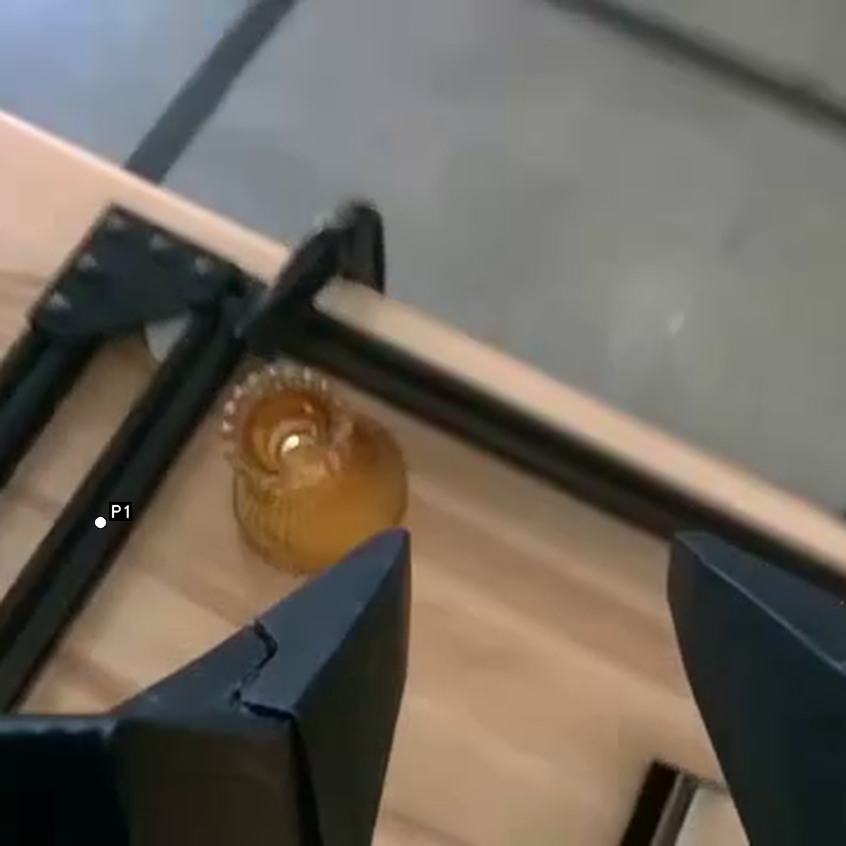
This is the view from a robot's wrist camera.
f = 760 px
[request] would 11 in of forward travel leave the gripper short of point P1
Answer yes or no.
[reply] No
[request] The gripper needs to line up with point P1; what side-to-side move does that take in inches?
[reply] left by 5.9
